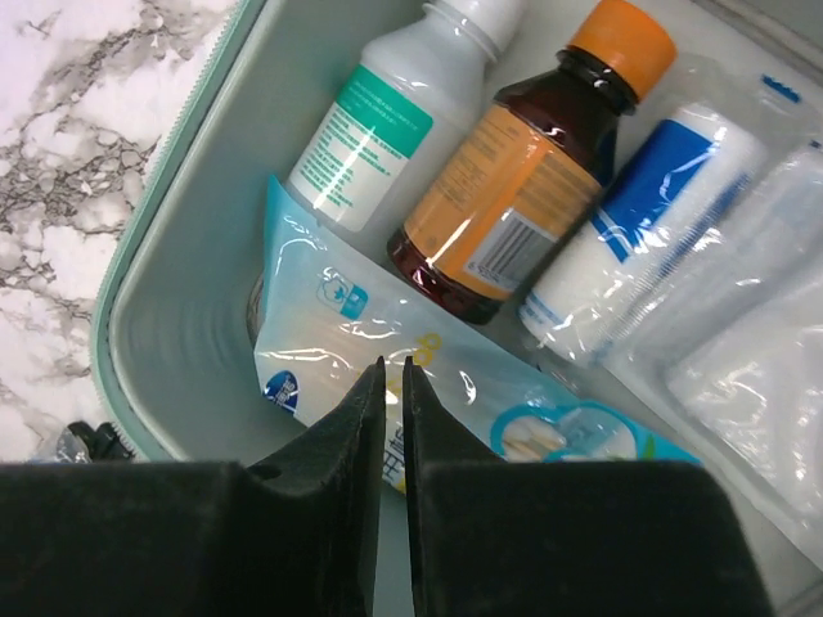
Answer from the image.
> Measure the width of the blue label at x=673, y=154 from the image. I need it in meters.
0.018 m
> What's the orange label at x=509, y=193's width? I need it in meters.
0.041 m
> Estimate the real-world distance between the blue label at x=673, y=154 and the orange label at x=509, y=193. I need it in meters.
0.048 m
